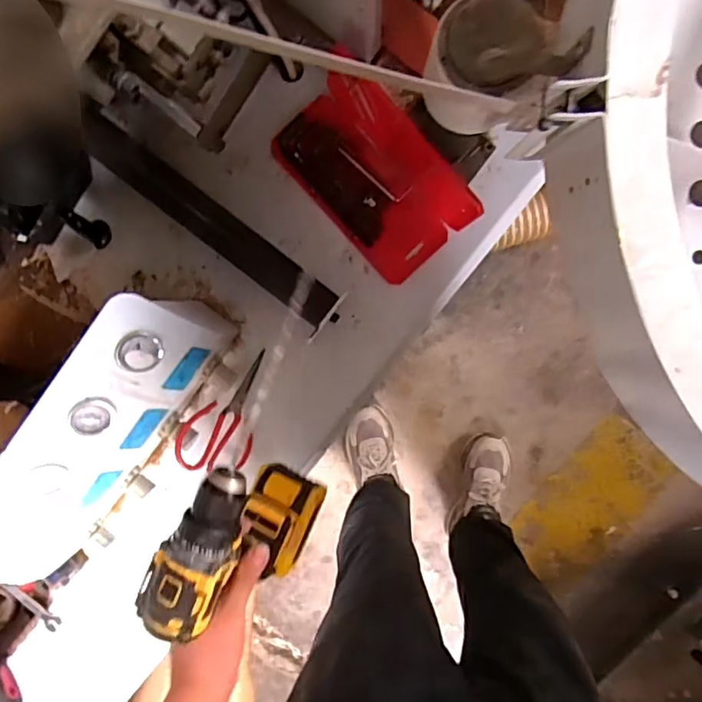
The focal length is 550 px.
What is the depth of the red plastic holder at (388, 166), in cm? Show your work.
Edges: (310, 102), (442, 247)
Real size ≈ 22.8 cm
Size in pixels = √((442 − 310)² + (247 − 102)²) = 196 px
Depth = focal length × real size / size in pixels = 550 × 22.8 / 196 = 64.0 cm
